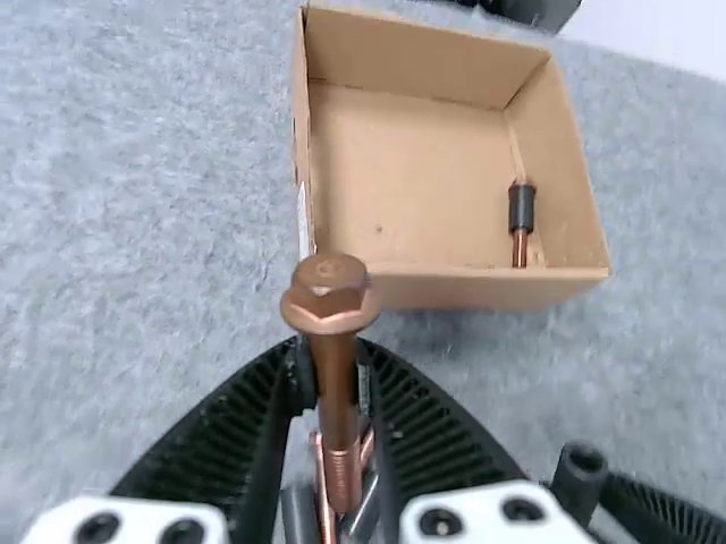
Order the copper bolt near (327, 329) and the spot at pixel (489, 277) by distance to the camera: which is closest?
the copper bolt near (327, 329)
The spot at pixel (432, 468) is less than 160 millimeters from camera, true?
yep
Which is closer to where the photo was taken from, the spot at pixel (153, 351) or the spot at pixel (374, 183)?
the spot at pixel (153, 351)
